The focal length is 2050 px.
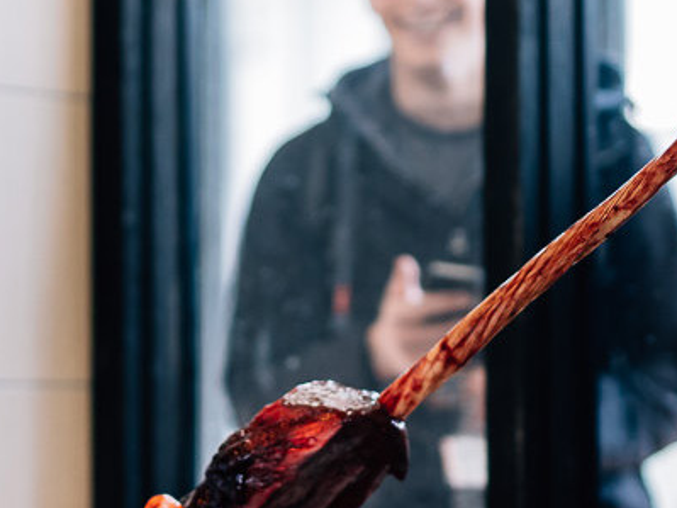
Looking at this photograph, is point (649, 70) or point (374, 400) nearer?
point (374, 400)

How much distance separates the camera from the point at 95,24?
9.92 ft

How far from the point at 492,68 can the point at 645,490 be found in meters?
0.54

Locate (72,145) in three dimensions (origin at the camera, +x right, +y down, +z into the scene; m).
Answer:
(-0.39, -0.16, 2.98)

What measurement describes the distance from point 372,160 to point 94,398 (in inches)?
22.0

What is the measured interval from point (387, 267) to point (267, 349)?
24 centimetres

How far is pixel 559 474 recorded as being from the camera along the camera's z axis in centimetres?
246

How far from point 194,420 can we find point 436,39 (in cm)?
65

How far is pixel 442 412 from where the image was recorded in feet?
8.89

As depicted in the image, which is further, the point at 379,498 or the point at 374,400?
the point at 379,498

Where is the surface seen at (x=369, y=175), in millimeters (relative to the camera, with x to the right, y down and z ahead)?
(41, -106, 2814)

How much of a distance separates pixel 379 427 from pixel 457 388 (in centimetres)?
83

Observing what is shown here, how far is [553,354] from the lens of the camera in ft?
8.07

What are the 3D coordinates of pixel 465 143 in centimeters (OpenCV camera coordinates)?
(16, -14, 270)

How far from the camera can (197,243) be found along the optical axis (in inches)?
118

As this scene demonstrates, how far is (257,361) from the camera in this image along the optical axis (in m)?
2.90

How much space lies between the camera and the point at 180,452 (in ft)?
9.63

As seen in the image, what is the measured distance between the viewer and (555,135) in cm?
249

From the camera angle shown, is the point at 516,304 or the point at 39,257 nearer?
the point at 516,304

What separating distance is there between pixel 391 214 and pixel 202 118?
39cm

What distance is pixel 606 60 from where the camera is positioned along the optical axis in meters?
2.57
